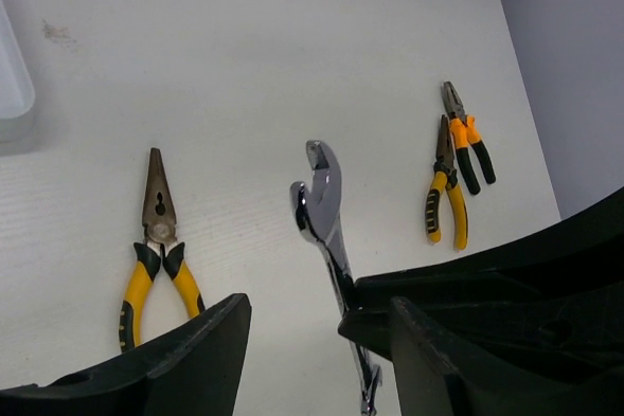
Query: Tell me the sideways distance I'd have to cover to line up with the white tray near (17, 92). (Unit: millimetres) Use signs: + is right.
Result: -190
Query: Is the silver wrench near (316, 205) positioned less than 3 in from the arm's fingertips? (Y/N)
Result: Y
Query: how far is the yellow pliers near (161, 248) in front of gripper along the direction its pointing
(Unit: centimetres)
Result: 10.3
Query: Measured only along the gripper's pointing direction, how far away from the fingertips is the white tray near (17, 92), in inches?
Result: 6.1
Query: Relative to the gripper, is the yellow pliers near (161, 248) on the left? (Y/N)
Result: Y
